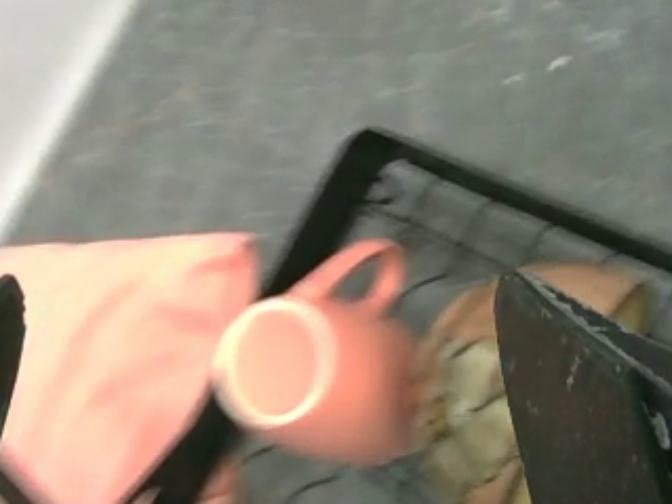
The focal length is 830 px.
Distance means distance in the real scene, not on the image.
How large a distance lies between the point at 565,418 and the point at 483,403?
0.204m

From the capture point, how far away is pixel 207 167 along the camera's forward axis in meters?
0.585

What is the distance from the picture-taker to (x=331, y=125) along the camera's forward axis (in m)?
0.548

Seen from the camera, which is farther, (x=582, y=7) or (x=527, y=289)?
(x=582, y=7)

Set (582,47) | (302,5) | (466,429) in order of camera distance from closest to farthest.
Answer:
(466,429) → (582,47) → (302,5)

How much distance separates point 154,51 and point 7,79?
119mm

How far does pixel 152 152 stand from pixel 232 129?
71mm

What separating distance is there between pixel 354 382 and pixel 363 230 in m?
0.144

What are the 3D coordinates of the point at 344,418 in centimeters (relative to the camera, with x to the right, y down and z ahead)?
(0.3, 7.4, 37.6)

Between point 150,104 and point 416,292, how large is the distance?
27.4 cm

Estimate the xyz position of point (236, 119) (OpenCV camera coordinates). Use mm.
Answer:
(-71, -95, 584)

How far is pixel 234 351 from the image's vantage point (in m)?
0.382

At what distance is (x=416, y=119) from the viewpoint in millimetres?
521

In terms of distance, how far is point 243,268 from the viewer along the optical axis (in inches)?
21.23

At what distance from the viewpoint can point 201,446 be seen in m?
0.466

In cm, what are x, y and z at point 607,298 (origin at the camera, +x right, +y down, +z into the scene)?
(10.3, 1.7, 32.7)

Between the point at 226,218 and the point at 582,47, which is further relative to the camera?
the point at 226,218

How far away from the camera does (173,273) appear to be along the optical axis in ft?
1.787

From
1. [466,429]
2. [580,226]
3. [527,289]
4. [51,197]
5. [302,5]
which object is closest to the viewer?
[527,289]

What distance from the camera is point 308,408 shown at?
36.2cm

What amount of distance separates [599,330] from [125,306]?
0.468 metres

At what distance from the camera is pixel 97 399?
54.0 centimetres

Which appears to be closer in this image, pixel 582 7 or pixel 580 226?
pixel 580 226
